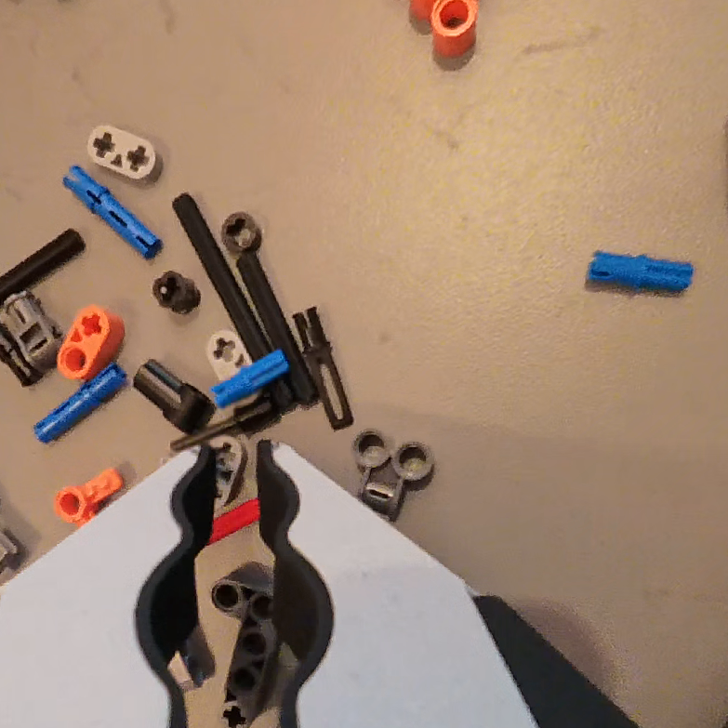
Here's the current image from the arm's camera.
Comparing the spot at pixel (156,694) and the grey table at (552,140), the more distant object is the grey table at (552,140).
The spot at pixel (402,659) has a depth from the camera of 8.2 cm.
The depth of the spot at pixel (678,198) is 14.8 cm.
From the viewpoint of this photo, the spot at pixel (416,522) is 14.7 cm away.
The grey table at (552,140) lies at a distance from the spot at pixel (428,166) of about 2.1 cm.
